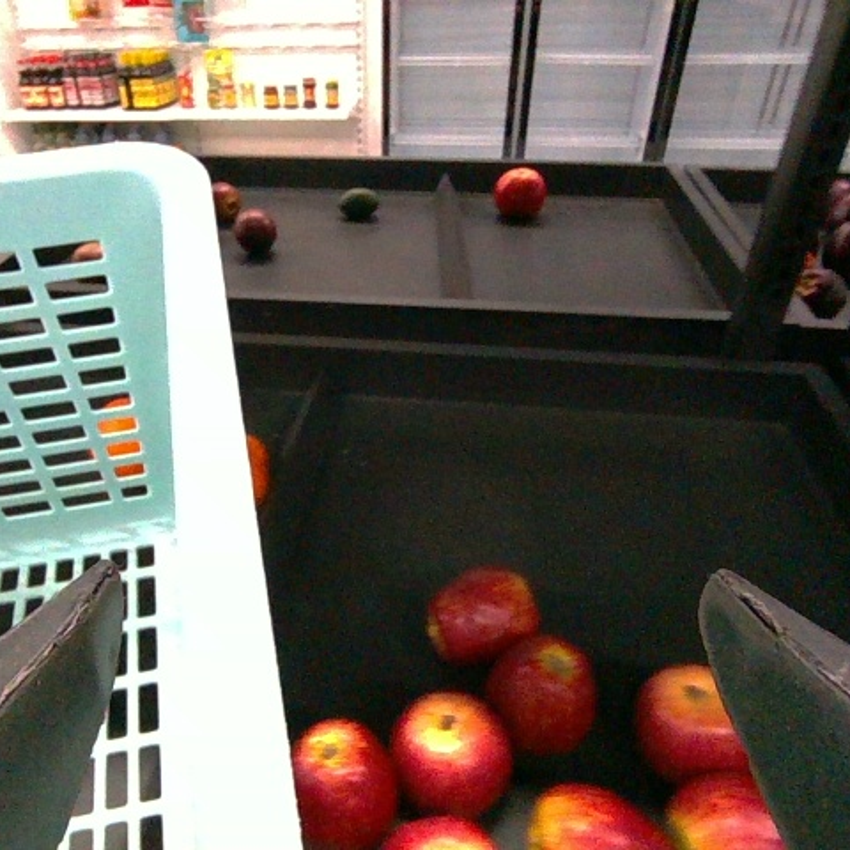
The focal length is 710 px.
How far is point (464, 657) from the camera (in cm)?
56.1
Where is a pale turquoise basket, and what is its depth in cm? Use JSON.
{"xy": [18, 355], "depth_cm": 31.4}
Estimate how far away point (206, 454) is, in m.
0.183
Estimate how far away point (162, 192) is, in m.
0.255
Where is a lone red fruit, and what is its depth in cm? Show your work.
Position in the image: (523, 190)
Opposite edges: (519, 167), (519, 222)
Size in pixels = 222 − 167 = 55 px
Actual size ≈ 9.4 cm
Depth = focal length × actual size ÷ size in pixels = 710 × 9.4 ÷ 55 = 121.3 cm
